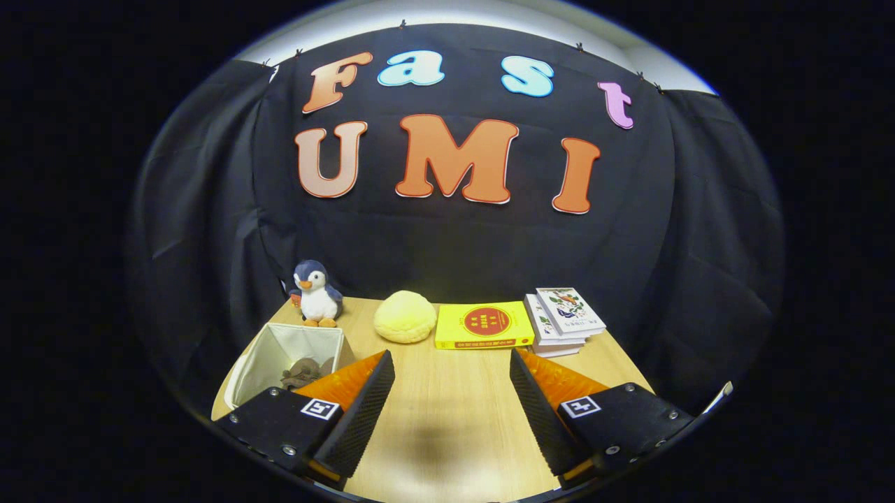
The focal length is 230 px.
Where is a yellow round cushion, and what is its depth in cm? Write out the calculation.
Position in the image: (405, 316)
Edges: (375, 311), (436, 323)
Span in pixels = √((436 - 375)² + (323 - 311)²) = 62 px
Real span ≈ 16.2 cm
Distance from the camera = focal length × real span / span in pixels = 230 × 16.2 / 62 = 60.1 cm
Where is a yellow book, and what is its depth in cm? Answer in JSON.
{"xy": [484, 325], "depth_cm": 60.7}
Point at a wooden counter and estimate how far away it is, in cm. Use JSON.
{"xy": [448, 411], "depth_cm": 38.0}
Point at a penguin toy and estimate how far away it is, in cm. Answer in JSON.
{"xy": [317, 293], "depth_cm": 57.2}
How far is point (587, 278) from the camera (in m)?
0.843
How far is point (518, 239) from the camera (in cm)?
77.2
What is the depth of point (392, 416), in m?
0.352
